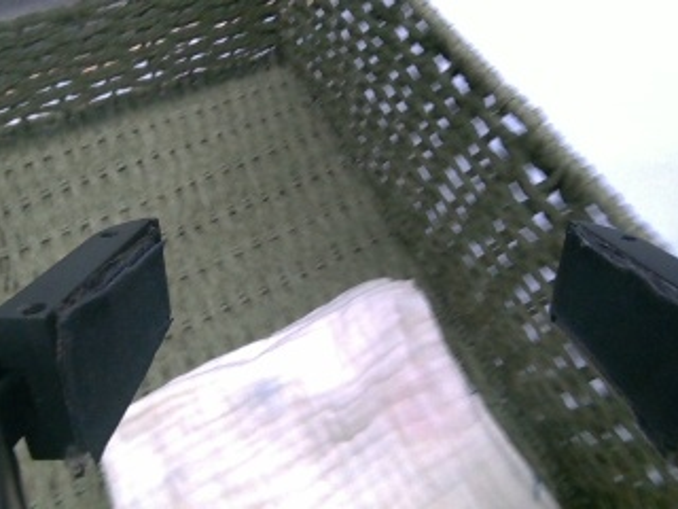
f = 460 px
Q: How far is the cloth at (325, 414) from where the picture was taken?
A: 17.8 cm.
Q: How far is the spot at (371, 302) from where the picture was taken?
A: 19.6 cm.
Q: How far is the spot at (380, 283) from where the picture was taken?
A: 20.7 cm.
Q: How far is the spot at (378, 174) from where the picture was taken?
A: 24.6 cm.
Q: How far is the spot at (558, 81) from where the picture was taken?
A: 31.6 cm.
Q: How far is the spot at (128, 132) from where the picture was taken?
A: 27.5 cm.
